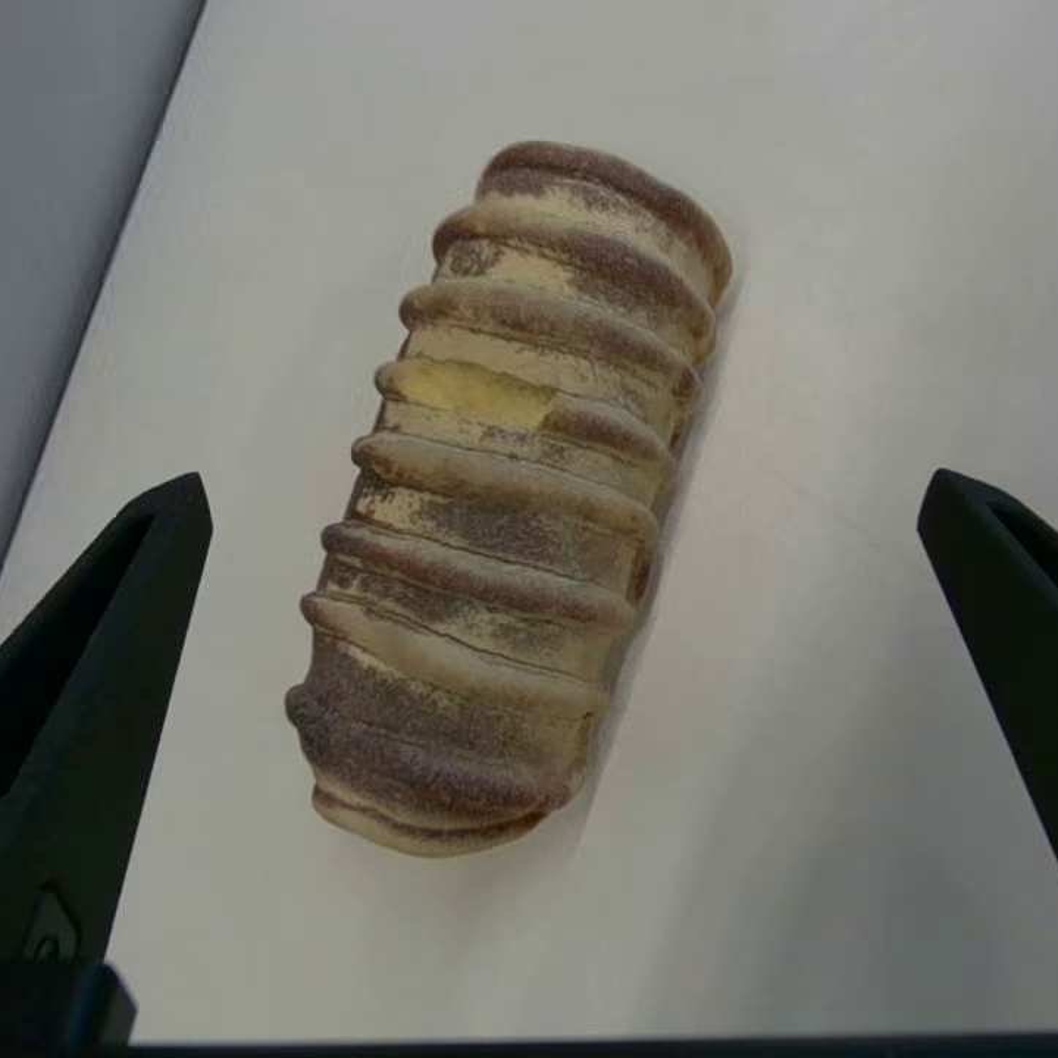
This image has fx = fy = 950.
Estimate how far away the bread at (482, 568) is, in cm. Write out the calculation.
Actual span: about 14.5 cm
Endpoints: (390, 847), (619, 159)
Span in pixels = sqrt((619 - 390)^2 + (847 - 159)^2) = 725 px
Depth = focal length * actual span / span in pixels = 950 * 14.5 / 725 = 19.0 cm
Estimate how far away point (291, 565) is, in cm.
24.5
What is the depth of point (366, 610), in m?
0.19
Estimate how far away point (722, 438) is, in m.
0.21
